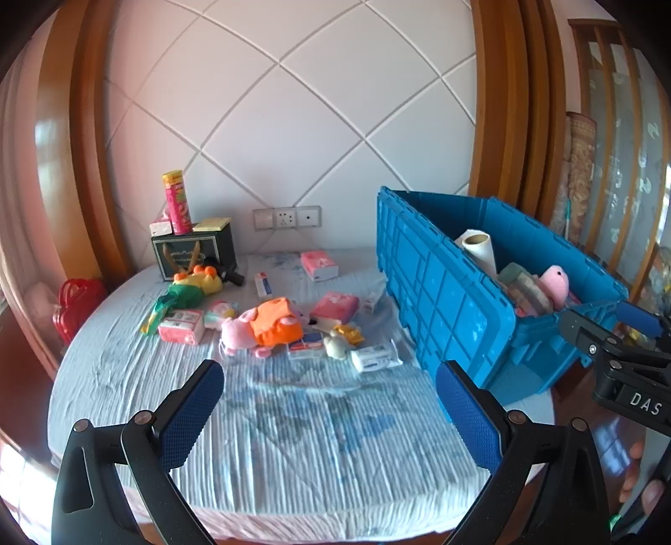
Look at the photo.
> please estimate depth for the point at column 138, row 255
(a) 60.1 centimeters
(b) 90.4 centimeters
(b) 90.4 centimeters
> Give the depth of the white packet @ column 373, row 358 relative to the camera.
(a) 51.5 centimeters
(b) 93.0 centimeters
(a) 51.5 centimeters
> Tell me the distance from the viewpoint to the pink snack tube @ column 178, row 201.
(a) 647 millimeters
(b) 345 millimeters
(a) 647 millimeters
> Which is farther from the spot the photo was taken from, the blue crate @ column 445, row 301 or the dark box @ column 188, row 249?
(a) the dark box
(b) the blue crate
(a) the dark box
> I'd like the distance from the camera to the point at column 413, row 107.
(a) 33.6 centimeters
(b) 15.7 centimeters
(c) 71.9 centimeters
(c) 71.9 centimeters
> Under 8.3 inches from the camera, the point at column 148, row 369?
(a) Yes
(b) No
(b) No
